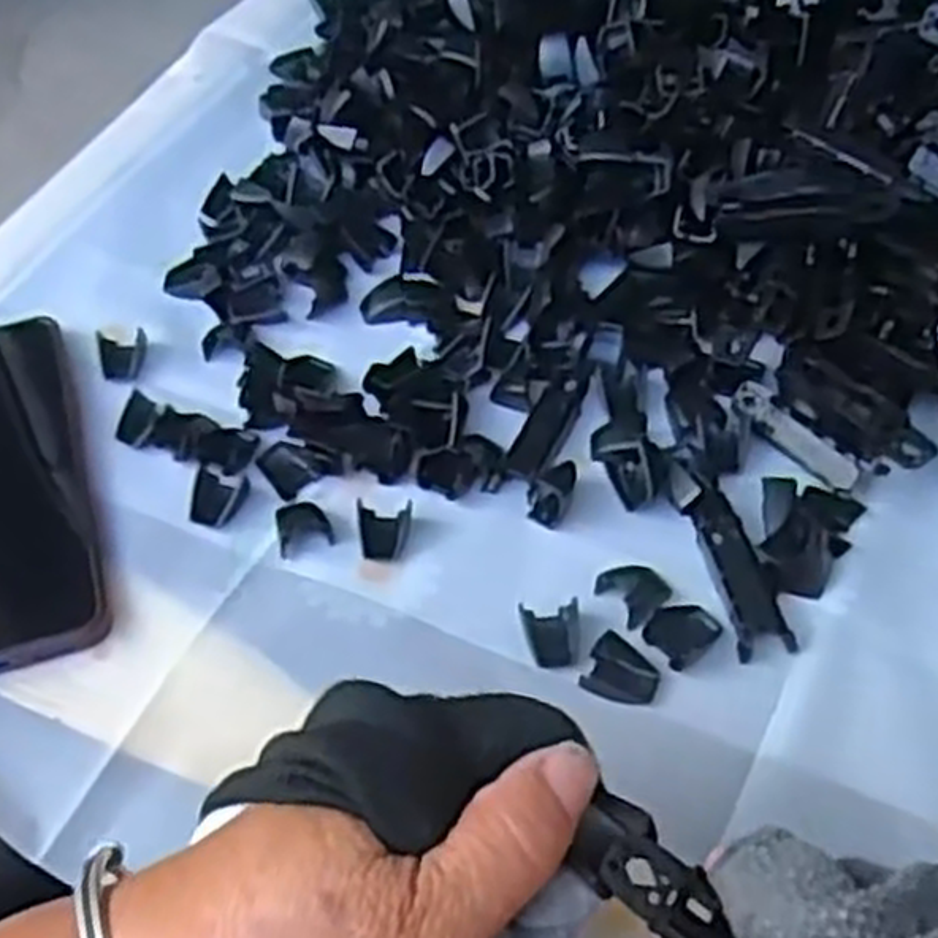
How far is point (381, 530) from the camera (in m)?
0.429
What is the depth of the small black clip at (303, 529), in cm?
43.5
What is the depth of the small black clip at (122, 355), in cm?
50.3
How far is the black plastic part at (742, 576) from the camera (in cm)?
41.0
